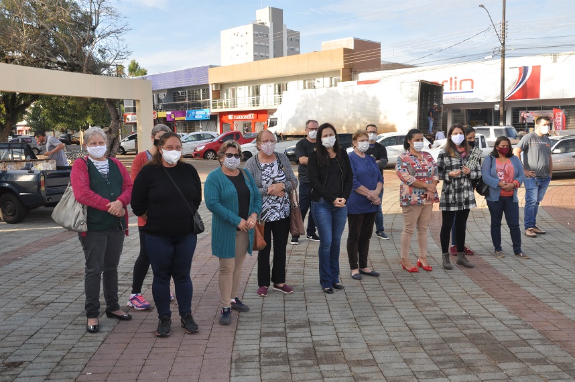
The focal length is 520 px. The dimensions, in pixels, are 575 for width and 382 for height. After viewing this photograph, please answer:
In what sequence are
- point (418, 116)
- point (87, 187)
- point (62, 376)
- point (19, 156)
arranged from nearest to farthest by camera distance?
point (62, 376)
point (87, 187)
point (19, 156)
point (418, 116)

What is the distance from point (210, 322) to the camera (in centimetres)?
498

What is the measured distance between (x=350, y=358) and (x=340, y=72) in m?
40.3

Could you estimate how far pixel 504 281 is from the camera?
625 cm

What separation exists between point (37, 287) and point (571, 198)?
11.8 meters

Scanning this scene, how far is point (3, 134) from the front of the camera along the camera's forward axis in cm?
2653

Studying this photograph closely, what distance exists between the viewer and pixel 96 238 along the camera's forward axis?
4.68 m

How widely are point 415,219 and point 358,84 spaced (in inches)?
838

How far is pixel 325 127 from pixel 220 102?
4957 cm

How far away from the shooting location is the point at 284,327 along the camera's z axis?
4.84m

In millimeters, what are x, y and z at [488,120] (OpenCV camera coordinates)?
(12921, -4536, 33656)

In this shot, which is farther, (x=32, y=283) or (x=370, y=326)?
(x=32, y=283)

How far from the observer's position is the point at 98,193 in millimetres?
4676

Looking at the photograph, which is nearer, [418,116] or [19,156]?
[19,156]

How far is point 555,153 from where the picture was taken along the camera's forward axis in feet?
55.3

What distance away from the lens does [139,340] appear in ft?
14.9

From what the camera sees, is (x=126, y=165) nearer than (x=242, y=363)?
No

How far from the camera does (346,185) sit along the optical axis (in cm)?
587

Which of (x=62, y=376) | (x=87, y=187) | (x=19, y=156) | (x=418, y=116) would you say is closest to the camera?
(x=62, y=376)

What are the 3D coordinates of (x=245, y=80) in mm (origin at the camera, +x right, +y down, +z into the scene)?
(-4062, -10757, 50875)

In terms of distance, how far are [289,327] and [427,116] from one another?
20687mm

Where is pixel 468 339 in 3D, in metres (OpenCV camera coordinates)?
(1.55, 1.28, 4.51)

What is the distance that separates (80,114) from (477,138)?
21.8 m
